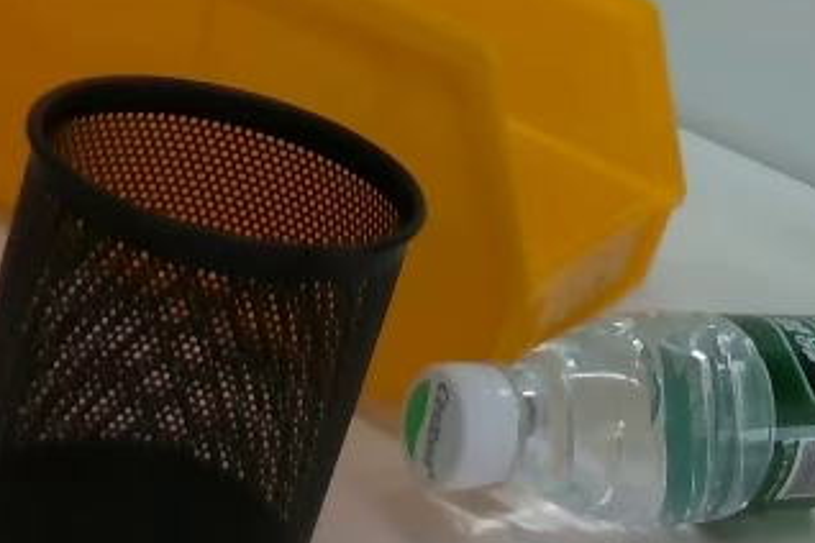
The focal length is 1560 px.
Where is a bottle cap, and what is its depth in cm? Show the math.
Position in the image: (460, 426)
Endpoints: (461, 364), (461, 487)
Apparent size = 487 − 364 = 123 px
Physical size ≈ 3.0 cm
Distance from the camera = focal length × physical size ÷ apparent size = 1560 × 3.0 ÷ 123 = 38.0 cm
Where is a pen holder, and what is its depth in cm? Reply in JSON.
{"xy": [211, 239], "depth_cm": 29.2}
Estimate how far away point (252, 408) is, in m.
0.318
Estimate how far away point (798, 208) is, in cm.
79.0
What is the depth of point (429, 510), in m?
0.423
